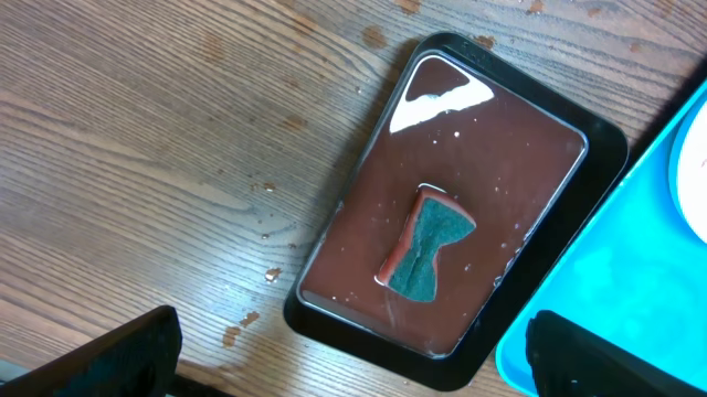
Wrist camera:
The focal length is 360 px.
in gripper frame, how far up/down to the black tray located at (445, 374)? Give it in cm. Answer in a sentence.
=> For the arm to point straight at the black tray located at (445, 374), its up/down shift in the tool frame is 23.7cm down.
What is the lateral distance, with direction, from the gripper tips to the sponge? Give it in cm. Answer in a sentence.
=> The sideways correction needed to align the end effector with the sponge is 7.0cm to the right.
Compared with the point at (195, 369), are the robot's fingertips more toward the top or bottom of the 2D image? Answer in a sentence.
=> The robot's fingertips are closer to the top edge than the point at (195, 369).
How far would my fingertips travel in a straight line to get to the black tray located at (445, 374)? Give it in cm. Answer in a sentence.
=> Distance from the claw tips to the black tray is estimated at 30.4cm.
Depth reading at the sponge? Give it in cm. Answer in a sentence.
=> From where the picture was taken, the sponge is about 29.8cm away.
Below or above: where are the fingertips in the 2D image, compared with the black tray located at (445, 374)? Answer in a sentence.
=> The fingertips appear above the black tray located at (445, 374) in the 2D image.
